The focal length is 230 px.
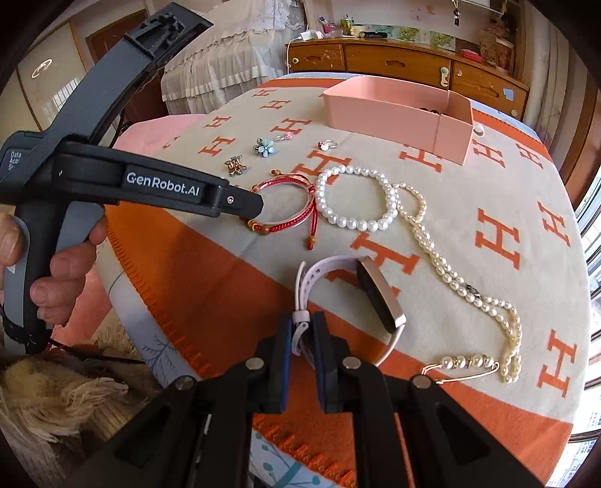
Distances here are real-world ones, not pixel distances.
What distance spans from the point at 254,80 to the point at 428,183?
4.413ft

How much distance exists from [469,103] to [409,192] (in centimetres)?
18.7

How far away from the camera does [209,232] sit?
186 millimetres

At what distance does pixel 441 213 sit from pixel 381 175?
62 mm

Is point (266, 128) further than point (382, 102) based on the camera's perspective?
Yes

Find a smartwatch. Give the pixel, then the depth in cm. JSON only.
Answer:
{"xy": [379, 296], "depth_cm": 11.2}

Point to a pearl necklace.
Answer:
(469,289)

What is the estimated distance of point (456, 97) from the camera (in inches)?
7.95

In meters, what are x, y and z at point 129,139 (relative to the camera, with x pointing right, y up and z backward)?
(-1.095, 0.764, -1.005)

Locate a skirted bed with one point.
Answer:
(225, 56)

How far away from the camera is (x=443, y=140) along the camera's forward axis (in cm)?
17.8

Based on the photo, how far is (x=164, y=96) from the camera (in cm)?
155.7

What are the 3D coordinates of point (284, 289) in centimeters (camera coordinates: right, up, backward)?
(-1.1, -2.0, -14.5)

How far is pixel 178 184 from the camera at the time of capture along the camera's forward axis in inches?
3.28

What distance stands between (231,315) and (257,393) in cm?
8.0

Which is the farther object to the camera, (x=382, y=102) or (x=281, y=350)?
(x=382, y=102)

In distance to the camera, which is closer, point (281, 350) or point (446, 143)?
point (281, 350)

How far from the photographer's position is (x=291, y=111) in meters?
0.31

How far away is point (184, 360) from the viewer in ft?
0.41

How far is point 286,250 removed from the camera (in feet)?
0.53
